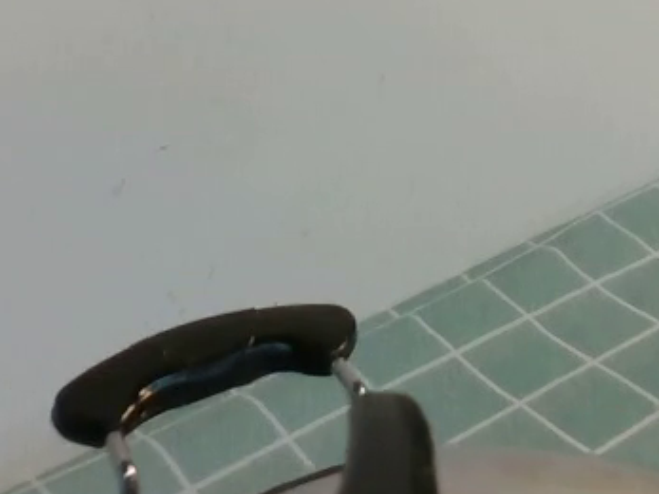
Prompt: From where the camera stands, is point x=207, y=217 or point x=263, y=339 closer?
Response: Point x=263, y=339.

Prompt: which is deeper point x=84, y=380 or point x=654, y=280
Response: Point x=654, y=280.

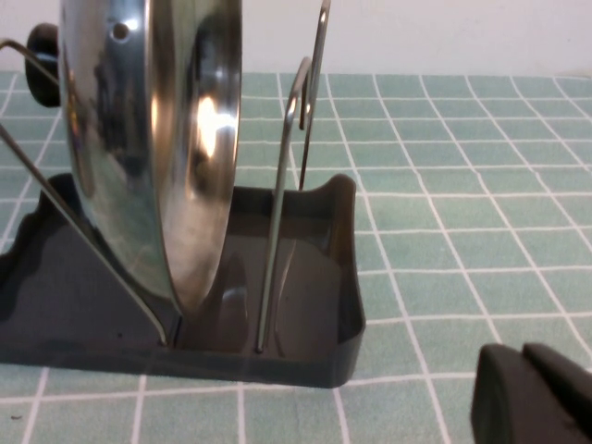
Prompt: From where the camera stands, is point x=515, y=237 or point x=91, y=32 closer?
Response: Point x=91, y=32.

Prompt: which is deeper point x=495, y=154 or point x=137, y=43
Response: Point x=495, y=154.

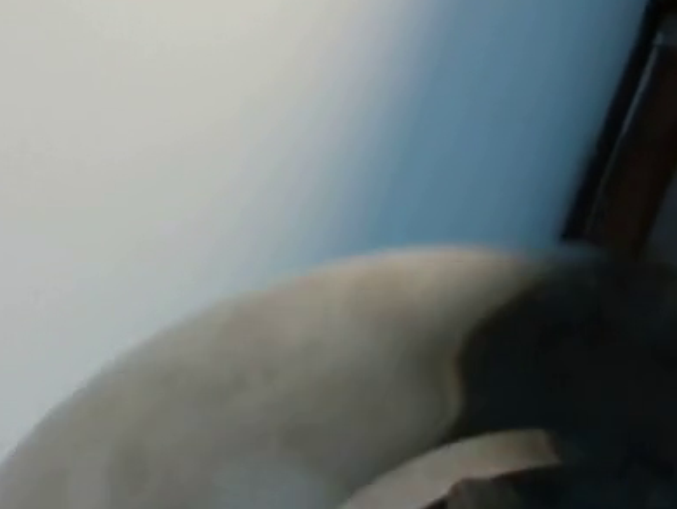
Prompt: From where the camera stands, is point x=32, y=209 or point x=172, y=263 closer?
Response: Point x=32, y=209.

Prompt: which is deeper point x=92, y=103 or point x=446, y=16
Response: Point x=446, y=16.

